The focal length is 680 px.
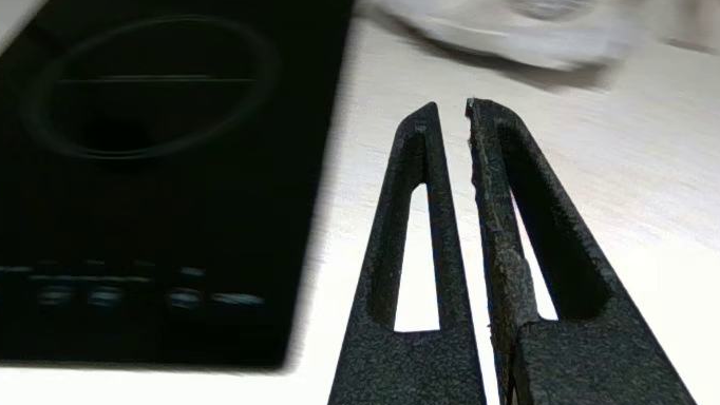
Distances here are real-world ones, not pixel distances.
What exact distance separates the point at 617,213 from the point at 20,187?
0.393m

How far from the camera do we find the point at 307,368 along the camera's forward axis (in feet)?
1.205

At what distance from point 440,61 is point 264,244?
0.220 m

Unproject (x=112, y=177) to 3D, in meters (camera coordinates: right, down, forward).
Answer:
(-0.167, -0.018, 0.475)

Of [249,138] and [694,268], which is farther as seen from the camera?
[249,138]

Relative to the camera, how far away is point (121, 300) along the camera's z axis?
40.3 cm

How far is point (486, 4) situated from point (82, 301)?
1.203 feet

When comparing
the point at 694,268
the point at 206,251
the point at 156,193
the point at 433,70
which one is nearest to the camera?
the point at 694,268

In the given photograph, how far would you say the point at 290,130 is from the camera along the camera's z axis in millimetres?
495

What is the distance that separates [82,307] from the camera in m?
0.402

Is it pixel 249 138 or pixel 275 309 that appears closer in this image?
pixel 275 309

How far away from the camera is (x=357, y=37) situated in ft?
1.886

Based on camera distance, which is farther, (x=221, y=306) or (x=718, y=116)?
(x=718, y=116)

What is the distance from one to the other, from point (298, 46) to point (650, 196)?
303 mm

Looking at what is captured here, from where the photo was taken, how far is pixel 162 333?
0.386m

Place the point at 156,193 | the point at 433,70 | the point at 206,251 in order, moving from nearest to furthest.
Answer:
the point at 206,251, the point at 156,193, the point at 433,70

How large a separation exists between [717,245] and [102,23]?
1.741 feet

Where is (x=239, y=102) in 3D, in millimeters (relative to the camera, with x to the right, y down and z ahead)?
(-92, -76, 521)

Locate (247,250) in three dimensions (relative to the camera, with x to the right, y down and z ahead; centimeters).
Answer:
(-6.7, 2.8, 42.1)

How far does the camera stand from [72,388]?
1.225ft

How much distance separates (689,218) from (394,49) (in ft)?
0.887

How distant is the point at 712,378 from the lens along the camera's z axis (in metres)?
0.339

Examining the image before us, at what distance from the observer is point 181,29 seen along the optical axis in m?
0.601
